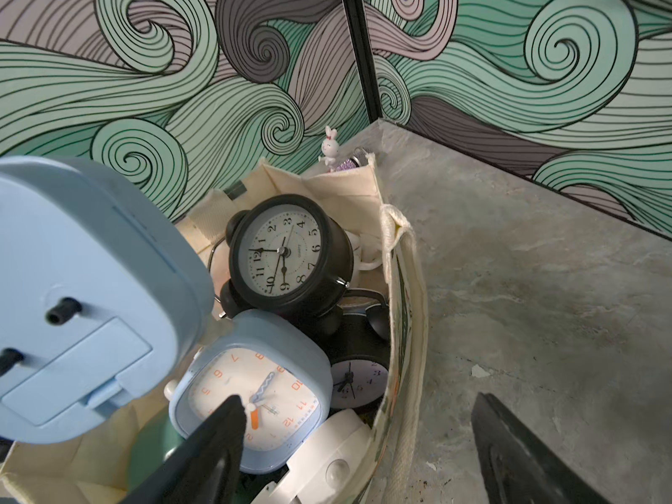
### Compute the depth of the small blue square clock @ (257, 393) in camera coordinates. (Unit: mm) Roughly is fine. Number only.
193

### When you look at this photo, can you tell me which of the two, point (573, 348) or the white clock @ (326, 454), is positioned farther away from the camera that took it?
point (573, 348)

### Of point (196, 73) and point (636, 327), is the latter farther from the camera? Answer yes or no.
no

